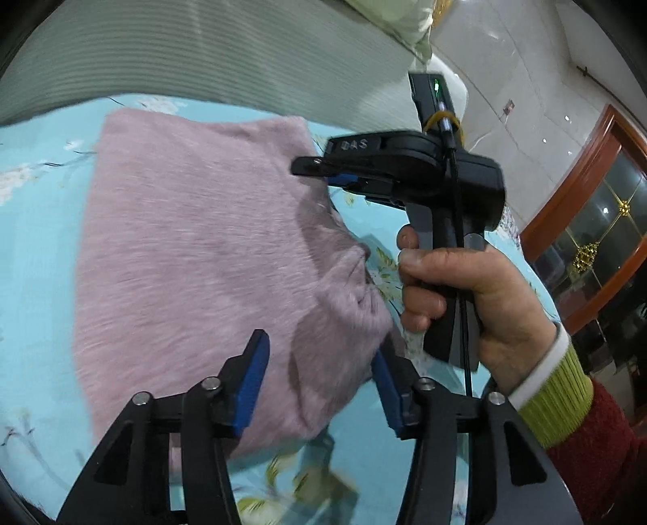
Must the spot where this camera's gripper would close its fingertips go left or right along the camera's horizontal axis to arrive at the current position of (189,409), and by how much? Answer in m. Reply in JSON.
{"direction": "left", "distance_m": 0.039}

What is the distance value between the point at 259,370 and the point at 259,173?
0.18m

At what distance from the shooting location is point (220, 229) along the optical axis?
17.1cm

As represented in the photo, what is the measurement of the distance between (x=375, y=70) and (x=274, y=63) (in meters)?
0.22

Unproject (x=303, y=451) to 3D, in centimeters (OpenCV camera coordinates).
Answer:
(-1.0, 11.5, 12.9)

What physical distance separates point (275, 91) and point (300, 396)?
42.4cm

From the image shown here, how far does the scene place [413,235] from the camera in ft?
0.55

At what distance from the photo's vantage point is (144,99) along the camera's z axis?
8.64 inches

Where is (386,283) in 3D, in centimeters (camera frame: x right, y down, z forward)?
(6.9, 1.3, 24.8)

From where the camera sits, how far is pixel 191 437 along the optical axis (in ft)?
0.16

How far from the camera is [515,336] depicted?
0.11m

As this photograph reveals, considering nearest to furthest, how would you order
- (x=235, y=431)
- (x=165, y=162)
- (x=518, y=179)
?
1. (x=235, y=431)
2. (x=165, y=162)
3. (x=518, y=179)

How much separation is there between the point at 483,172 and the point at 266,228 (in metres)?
0.16

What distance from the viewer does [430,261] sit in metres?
0.14

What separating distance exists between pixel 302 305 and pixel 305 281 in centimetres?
2.0

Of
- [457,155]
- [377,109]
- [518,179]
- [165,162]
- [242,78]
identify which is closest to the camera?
[457,155]

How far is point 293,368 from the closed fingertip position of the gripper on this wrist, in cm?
3.0

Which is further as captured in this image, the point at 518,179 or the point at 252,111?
the point at 518,179

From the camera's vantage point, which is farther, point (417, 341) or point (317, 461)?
point (417, 341)

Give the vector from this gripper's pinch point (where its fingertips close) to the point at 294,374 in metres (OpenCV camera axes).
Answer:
(-0.014, 0.027, 0.009)

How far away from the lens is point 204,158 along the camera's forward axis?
0.20m

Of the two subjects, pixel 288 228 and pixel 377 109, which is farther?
pixel 377 109

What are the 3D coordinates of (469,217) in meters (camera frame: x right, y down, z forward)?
(0.098, -0.035, 0.139)

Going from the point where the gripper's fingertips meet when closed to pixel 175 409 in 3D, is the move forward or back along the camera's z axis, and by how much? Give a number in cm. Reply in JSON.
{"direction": "back", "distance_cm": 6.8}

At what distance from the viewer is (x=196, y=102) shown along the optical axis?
28.1 cm

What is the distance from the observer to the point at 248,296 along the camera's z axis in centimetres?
15.6

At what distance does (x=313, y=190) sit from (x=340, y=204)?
0.07 meters
